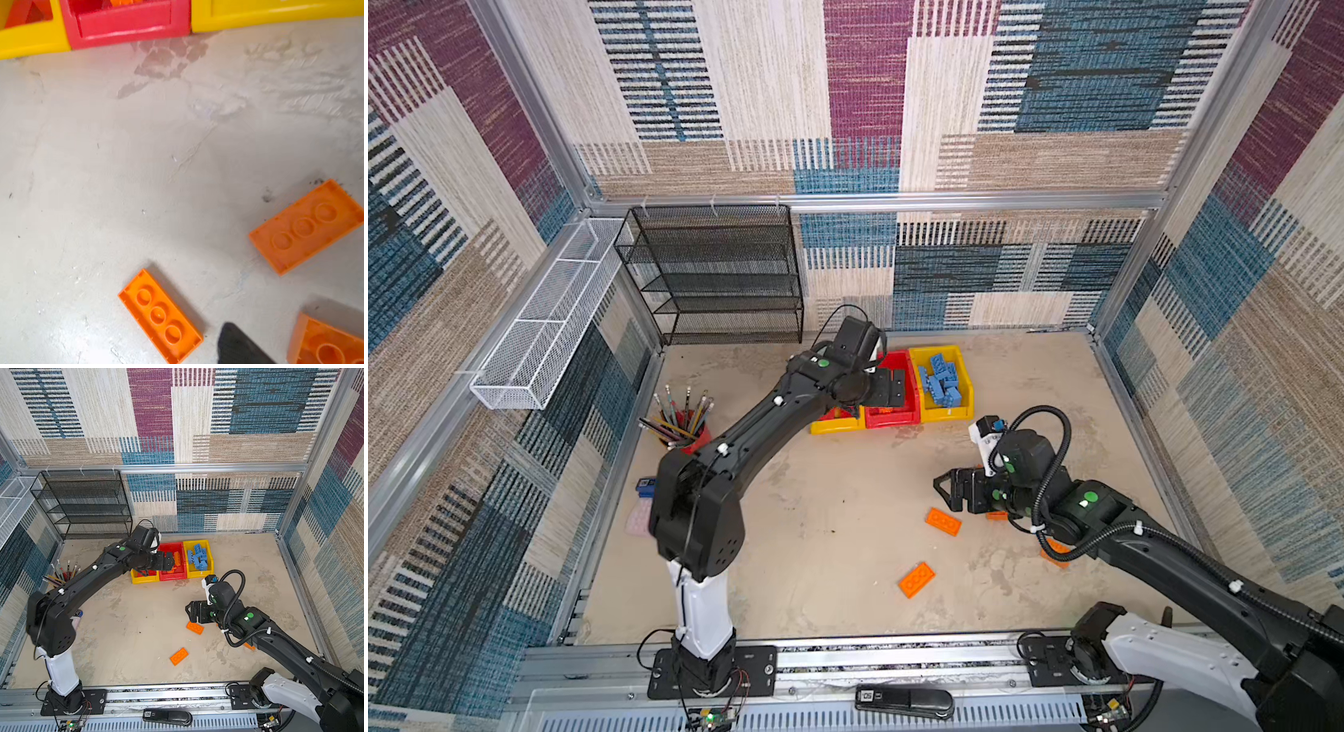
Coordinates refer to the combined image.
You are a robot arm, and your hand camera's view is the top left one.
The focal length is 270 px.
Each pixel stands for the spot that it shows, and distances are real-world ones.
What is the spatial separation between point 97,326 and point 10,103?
0.27m

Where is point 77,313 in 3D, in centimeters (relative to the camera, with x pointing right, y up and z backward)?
(-9.6, -11.6, -23.4)

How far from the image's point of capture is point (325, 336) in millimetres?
198

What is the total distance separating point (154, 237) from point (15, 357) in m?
0.18

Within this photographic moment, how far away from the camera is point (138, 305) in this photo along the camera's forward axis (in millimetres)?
221

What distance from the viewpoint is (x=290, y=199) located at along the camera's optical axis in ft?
0.78

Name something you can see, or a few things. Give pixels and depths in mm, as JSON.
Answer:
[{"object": "floor", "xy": [92, 160], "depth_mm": 268}]

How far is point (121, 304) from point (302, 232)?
150 mm

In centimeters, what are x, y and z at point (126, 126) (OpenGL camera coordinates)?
(-5.6, 5.2, -27.2)

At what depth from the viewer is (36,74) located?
307 mm

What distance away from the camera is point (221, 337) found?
10.3 centimetres

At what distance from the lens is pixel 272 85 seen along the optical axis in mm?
261

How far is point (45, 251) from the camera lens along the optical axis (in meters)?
0.25

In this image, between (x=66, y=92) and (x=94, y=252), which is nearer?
(x=94, y=252)

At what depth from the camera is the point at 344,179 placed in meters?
0.24

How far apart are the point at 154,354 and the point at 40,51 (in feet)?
1.01

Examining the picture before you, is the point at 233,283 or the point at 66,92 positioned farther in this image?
the point at 66,92

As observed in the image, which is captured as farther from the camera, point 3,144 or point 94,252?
point 3,144
